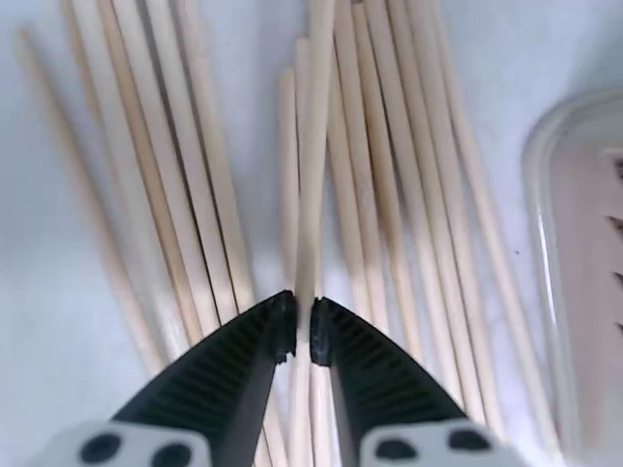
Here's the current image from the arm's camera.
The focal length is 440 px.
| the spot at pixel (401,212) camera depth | 14.5cm |
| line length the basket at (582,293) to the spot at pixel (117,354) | 15.5cm |
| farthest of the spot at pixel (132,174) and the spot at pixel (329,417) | the spot at pixel (329,417) |
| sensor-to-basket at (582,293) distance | 15.1cm |
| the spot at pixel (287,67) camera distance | 12.7cm |
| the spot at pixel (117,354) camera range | 14.2cm |
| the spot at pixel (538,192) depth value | 14.6cm |
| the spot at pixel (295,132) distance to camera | 13.1cm |
